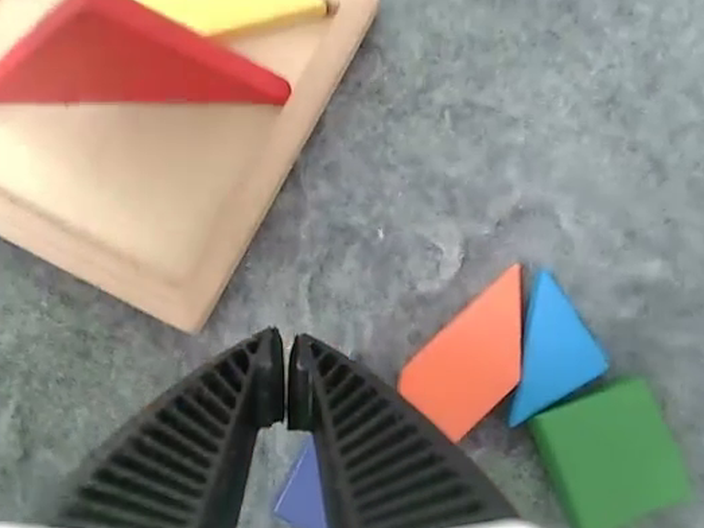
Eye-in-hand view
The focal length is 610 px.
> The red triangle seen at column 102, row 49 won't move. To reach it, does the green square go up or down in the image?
up
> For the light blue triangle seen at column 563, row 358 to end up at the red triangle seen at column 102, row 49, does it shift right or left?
left
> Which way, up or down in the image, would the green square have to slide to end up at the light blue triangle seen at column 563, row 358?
up
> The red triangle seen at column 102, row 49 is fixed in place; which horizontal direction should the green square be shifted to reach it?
left
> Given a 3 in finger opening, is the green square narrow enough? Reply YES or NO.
YES
